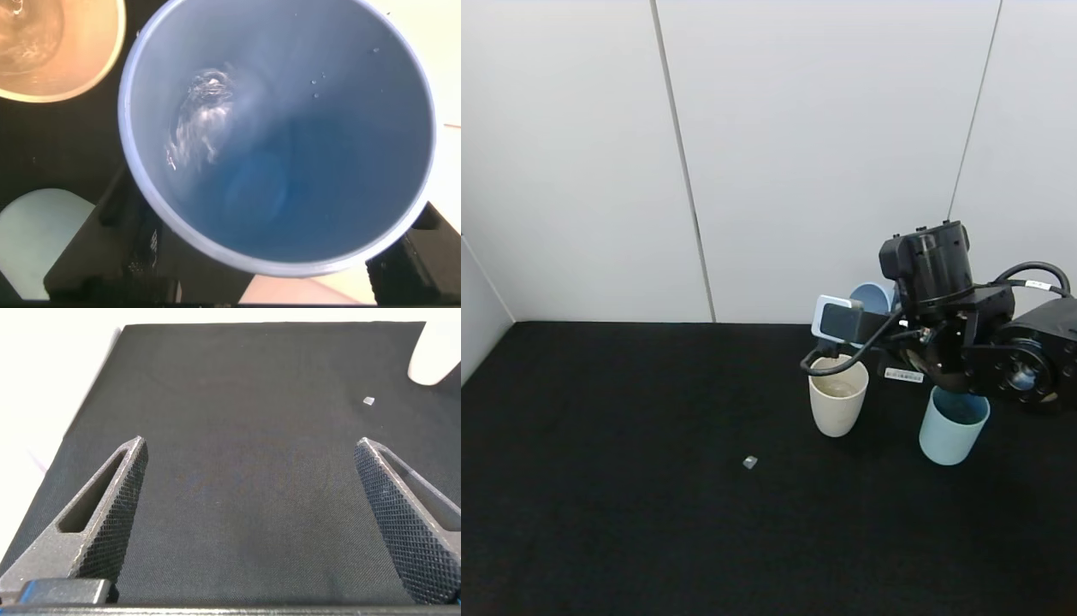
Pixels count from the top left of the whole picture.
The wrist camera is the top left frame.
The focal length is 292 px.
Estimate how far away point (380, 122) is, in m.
0.096
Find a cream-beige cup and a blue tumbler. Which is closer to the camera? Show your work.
Cream-beige cup: pixel (36, 38), depth: about 17.8 cm
Blue tumbler: pixel (278, 127), depth: about 13.3 cm
Comparison: 13.3 < 17.8
Closer: blue tumbler
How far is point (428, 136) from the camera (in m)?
0.078
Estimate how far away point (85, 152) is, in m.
0.251
